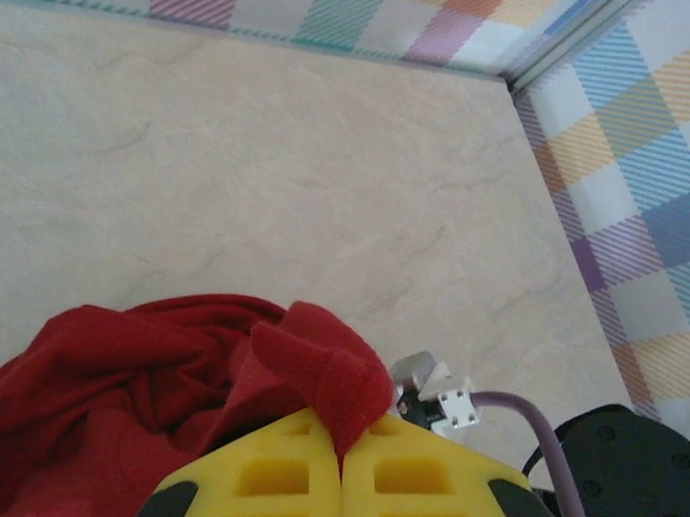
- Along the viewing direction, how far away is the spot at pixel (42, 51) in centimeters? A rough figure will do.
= 40
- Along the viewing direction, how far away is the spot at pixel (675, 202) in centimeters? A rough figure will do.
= 63
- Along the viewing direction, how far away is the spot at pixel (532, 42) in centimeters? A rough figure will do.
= 72
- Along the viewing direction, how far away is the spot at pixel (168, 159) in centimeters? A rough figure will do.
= 42
